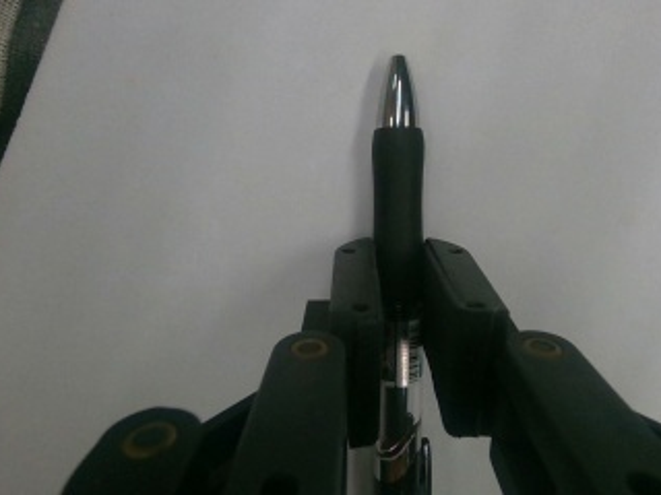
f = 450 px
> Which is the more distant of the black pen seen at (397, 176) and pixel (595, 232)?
pixel (595, 232)
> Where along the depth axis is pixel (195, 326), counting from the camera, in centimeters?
10.7
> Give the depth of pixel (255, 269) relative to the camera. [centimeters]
10.7
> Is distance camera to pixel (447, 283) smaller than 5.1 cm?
no
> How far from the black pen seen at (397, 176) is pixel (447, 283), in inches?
0.9
